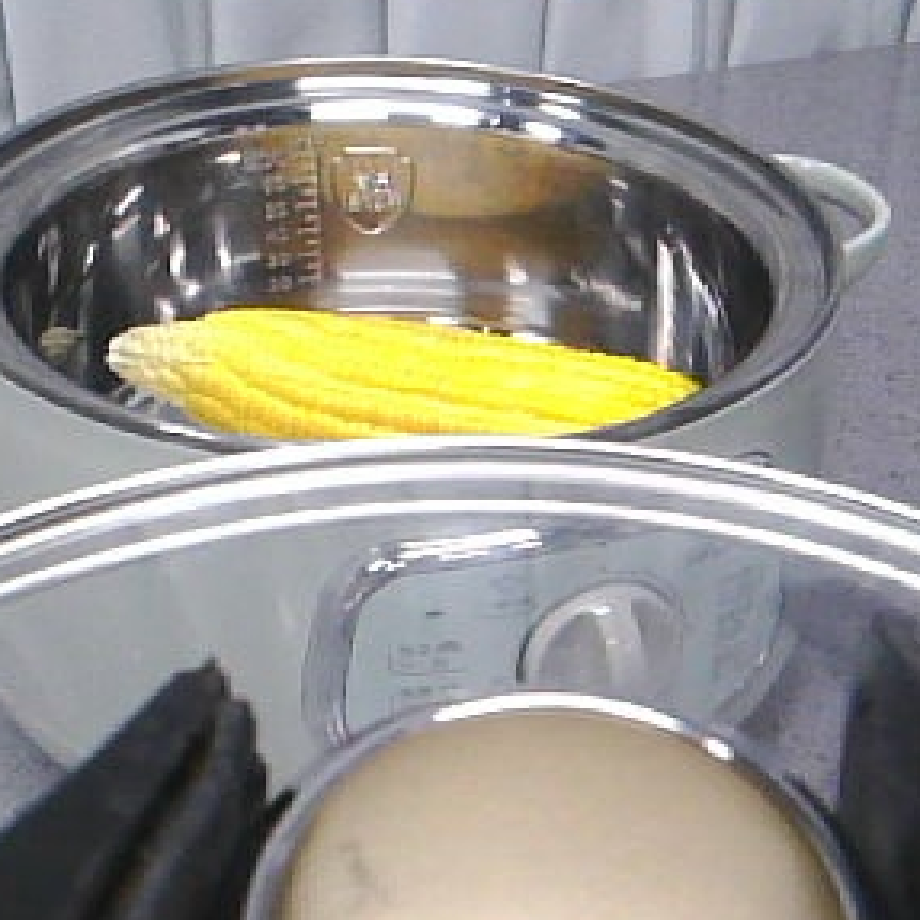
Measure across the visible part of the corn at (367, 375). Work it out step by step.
True size: about 16.3 cm
Edge pixels: (126, 375), (687, 375)
Size in pixels = 687 - 126 = 561 px
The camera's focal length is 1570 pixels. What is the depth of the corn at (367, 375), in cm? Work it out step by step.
Distance = focal length * true size / size in pixels = 1570 * 16.3 / 561 = 45.6 cm
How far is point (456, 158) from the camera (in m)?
0.513
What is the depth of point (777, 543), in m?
0.197
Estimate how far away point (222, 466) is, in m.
0.192
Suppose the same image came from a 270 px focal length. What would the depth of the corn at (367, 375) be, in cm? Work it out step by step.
Distance = focal length * true size / size in pixels = 270 * 16.3 / 561 = 7.8 cm
